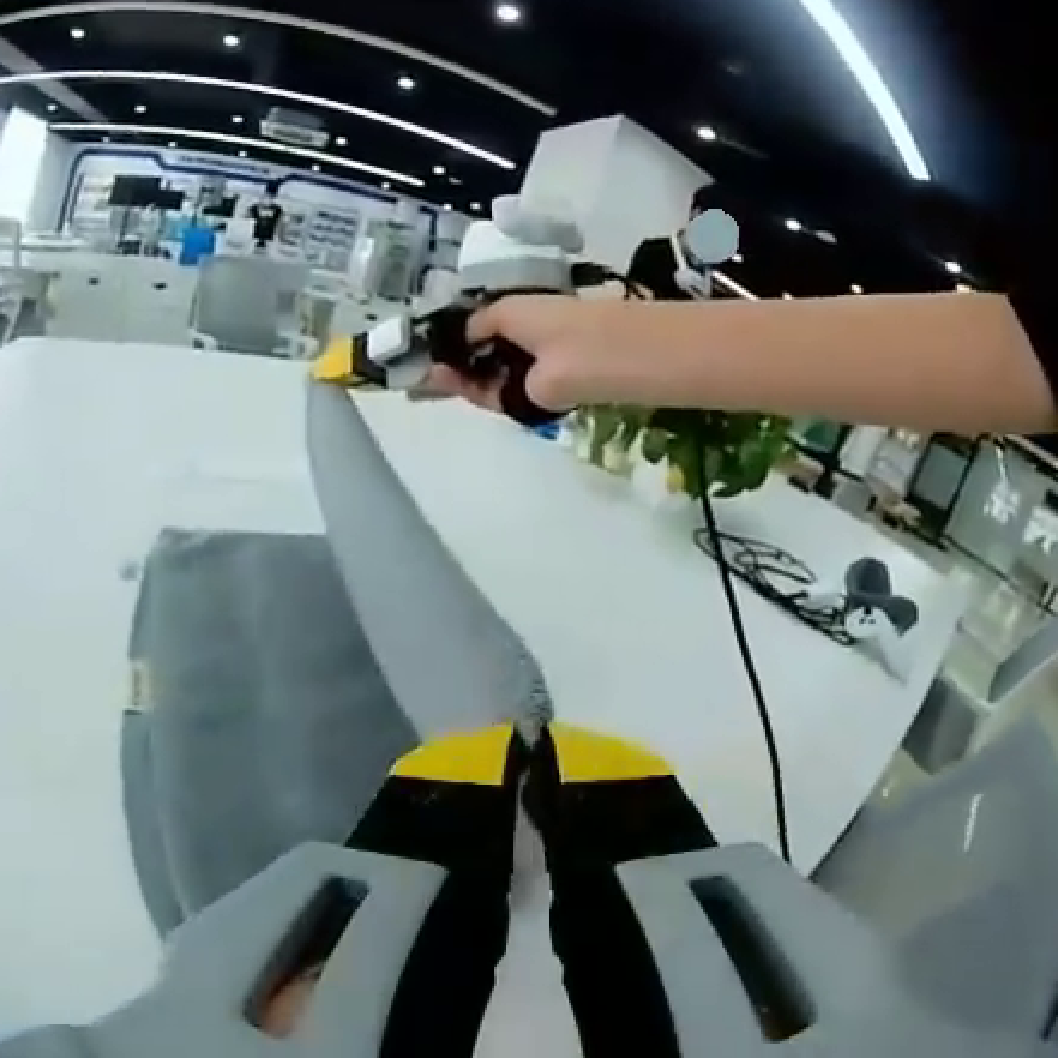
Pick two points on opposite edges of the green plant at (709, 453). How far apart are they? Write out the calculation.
Actual size ≈ 32.2 cm
Endpoints: (589, 447), (781, 457)
Size in pixels = √((781 - 589)² + (457 - 447)²) = 192 px
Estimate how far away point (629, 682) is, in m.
0.40
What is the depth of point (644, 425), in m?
0.81
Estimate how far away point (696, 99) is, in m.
2.59
